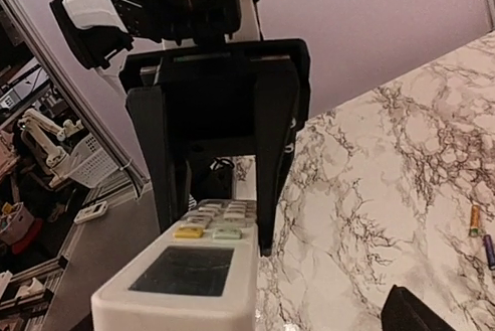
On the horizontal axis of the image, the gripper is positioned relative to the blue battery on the left.
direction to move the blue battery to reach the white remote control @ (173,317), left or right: left
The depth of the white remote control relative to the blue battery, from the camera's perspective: closer.
